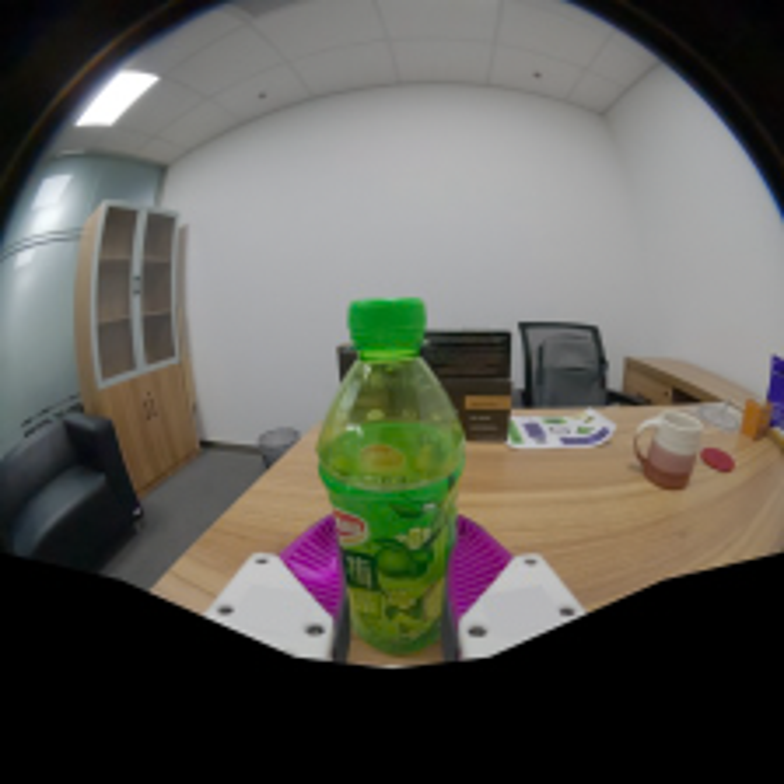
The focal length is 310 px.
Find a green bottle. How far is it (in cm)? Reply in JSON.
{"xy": [390, 449], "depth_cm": 8.7}
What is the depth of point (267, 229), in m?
1.635
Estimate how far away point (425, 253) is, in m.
1.562
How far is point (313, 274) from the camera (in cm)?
168.0
